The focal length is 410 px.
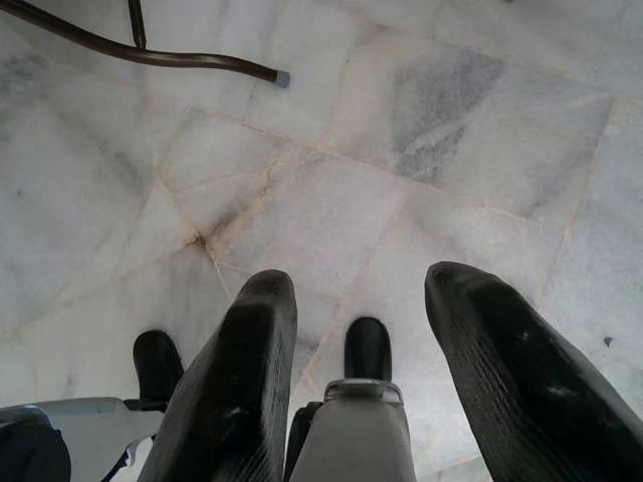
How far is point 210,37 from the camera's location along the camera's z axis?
755mm

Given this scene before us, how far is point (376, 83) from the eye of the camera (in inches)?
27.75

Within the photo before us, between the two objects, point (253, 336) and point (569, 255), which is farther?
point (569, 255)

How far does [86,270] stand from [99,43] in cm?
37.0

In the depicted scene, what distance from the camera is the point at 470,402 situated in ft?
0.254

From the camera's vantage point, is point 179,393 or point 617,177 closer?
point 179,393

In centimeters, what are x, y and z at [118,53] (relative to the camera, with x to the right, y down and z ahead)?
(-29.9, -27.2, 58.9)

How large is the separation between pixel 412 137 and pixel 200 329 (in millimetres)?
477

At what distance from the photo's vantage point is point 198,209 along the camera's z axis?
70.3 cm

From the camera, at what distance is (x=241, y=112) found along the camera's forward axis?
0.721 metres

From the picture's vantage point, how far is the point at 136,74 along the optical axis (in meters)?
0.761

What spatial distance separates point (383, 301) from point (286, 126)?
13.46 inches

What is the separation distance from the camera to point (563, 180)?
652 mm

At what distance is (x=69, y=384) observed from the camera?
0.686 meters

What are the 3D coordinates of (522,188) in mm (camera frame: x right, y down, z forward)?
(321, -84, 656)

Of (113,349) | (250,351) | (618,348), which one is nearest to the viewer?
(250,351)

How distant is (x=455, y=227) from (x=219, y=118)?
448 millimetres

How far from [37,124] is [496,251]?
86.9cm

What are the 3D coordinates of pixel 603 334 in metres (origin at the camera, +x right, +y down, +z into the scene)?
(0.425, 0.143, 0.620)

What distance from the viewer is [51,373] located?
27.22 inches

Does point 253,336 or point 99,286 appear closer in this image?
point 253,336

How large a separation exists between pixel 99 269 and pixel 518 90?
0.776 m

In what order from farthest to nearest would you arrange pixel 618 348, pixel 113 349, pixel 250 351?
pixel 113 349, pixel 618 348, pixel 250 351
